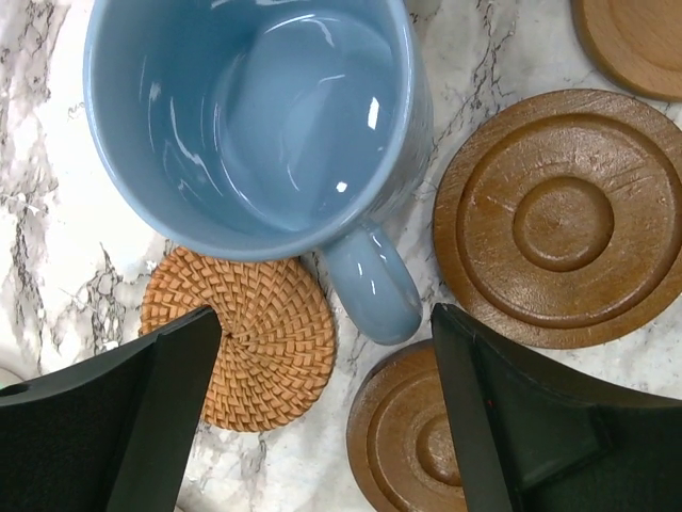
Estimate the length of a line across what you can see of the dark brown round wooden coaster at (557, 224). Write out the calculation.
Actual span ≈ 10.8 cm
Edge pixels: (557, 92), (557, 348)
Span in the image = 348 − 92 = 256 px
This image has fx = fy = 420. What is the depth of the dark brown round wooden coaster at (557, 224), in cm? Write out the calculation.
Distance from the camera = focal length × actual span / span in the image = 420 × 10.8 / 256 = 17.7 cm
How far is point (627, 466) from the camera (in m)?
0.054
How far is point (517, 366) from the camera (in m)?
0.088
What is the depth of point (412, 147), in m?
0.117
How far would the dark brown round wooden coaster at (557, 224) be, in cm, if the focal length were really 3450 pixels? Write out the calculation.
Distance from the camera = focal length × actual span / span in the image = 3450 × 10.8 / 256 = 145.5 cm
